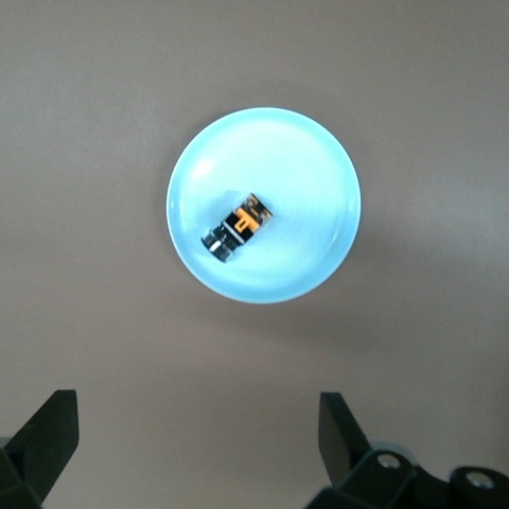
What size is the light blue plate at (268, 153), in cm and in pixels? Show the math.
Actual span ≈ 18.7 cm
Opposite edges: (263, 108), (263, 302)
Span in pixels = 302 − 108 = 194 px
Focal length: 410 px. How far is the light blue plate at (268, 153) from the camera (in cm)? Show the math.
Distance = focal length × actual span / span in pixels = 410 × 18.7 / 194 = 39.5 cm
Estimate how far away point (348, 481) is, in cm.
9.4
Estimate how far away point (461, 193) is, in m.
0.411
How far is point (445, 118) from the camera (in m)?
0.398
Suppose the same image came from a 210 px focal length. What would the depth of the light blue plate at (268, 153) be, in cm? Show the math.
Distance = focal length × actual span / span in pixels = 210 × 18.7 / 194 = 20.2 cm
